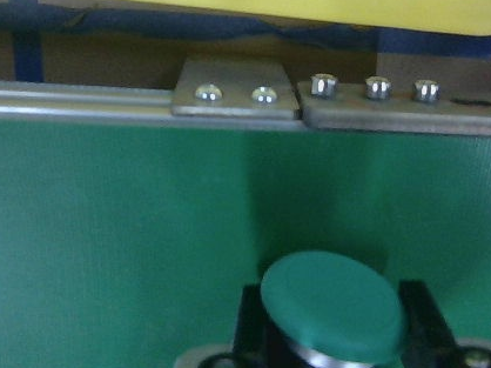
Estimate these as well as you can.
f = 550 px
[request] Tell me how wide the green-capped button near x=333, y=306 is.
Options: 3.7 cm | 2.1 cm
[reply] 3.7 cm
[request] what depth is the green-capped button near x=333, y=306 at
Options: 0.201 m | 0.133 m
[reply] 0.133 m
